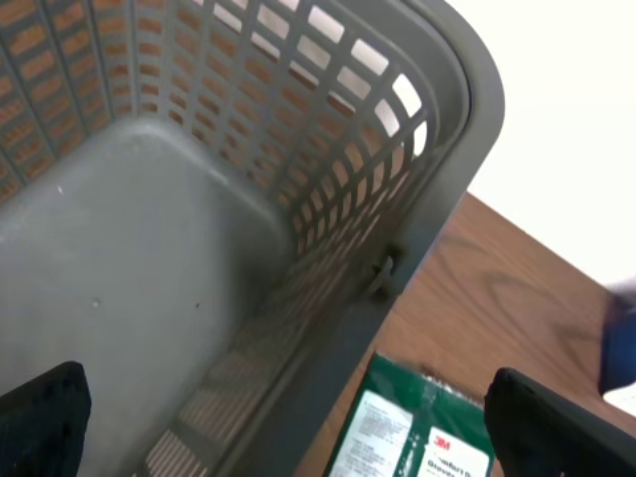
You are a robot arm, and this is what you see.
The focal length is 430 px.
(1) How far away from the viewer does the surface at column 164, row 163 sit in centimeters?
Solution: 43.5 cm
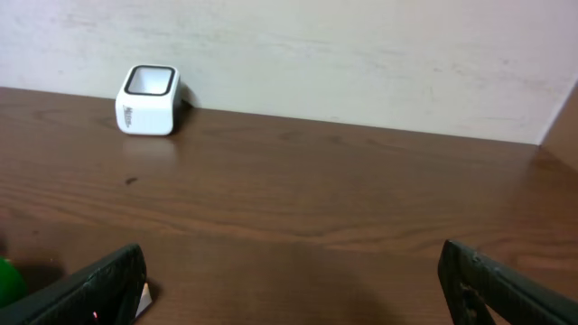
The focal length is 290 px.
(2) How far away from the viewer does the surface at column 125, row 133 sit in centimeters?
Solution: 48.5 cm
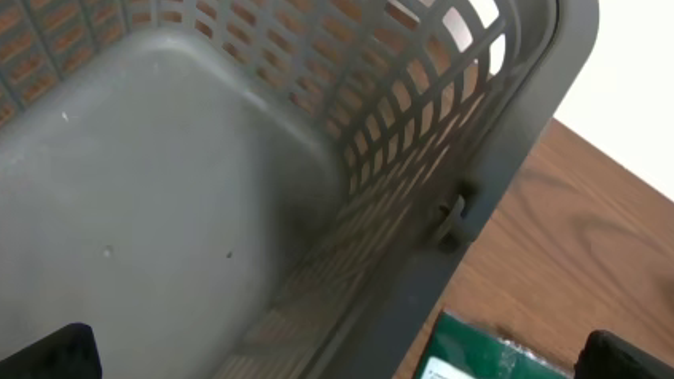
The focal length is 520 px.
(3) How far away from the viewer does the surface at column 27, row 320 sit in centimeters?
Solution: 35.1 cm
